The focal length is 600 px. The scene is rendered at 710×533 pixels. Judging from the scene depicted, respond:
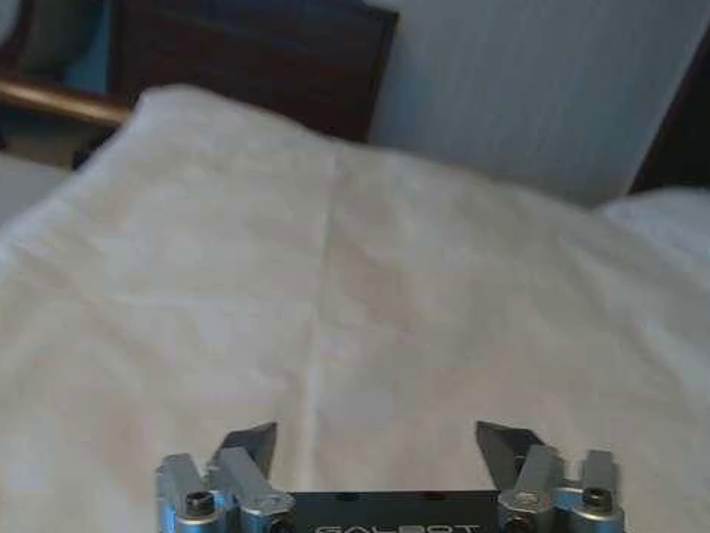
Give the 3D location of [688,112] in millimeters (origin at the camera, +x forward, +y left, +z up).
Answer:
(3037, -1664, 767)

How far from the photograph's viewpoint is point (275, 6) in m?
2.466

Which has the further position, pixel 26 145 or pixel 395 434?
pixel 26 145

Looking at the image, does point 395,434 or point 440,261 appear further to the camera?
point 440,261

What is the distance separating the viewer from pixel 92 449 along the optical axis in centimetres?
32.2

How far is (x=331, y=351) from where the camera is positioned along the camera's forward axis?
47.1cm

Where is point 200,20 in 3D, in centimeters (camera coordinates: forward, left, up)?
(246.9, 63.0, 99.7)

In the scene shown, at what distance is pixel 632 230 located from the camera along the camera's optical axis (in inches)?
50.26

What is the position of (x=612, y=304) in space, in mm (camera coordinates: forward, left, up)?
(745, -321, -48)

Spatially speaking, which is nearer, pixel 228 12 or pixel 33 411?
pixel 33 411

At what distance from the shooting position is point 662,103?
10.409 ft

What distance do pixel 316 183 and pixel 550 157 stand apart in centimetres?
268.7

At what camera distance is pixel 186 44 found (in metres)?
2.501

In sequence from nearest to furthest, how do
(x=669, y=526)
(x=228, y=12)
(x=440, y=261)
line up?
(x=669, y=526) → (x=440, y=261) → (x=228, y=12)

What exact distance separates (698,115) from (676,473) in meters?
3.094

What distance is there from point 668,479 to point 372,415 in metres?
0.229

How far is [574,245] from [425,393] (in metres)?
0.583

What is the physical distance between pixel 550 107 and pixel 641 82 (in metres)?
0.471

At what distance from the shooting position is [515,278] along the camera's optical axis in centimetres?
73.3

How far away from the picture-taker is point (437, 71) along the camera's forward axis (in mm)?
3060

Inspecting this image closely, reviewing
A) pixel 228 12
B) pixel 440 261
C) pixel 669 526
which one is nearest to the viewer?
pixel 669 526

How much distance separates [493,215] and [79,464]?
0.770 meters

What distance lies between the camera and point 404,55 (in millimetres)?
3018
